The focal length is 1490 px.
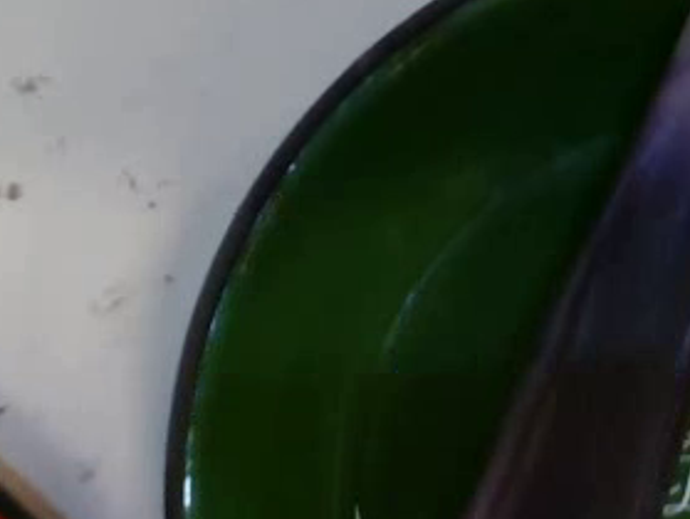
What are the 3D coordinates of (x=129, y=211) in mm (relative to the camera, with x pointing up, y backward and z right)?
(11, -338, -48)

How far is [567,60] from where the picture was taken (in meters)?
0.309

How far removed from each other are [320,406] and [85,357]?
0.057 meters

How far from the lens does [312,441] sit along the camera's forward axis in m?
0.312

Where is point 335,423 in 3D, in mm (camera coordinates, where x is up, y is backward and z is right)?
(-35, -313, -2)

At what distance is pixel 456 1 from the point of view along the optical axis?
29.9 centimetres

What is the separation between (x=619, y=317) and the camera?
279mm

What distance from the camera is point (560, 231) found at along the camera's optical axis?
31.6cm

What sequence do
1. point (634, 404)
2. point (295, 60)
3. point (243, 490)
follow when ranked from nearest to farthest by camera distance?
1. point (634, 404)
2. point (243, 490)
3. point (295, 60)

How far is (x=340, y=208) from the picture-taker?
1.014ft

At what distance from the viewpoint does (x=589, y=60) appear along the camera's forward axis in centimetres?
30.9

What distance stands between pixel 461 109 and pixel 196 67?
65 millimetres

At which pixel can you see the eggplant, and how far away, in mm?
(636, 396), 277 mm

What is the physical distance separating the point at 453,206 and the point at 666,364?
0.204ft

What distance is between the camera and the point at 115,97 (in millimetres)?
342

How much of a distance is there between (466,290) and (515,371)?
0.020 meters

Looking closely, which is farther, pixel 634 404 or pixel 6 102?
pixel 6 102

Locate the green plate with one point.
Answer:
[387,349]
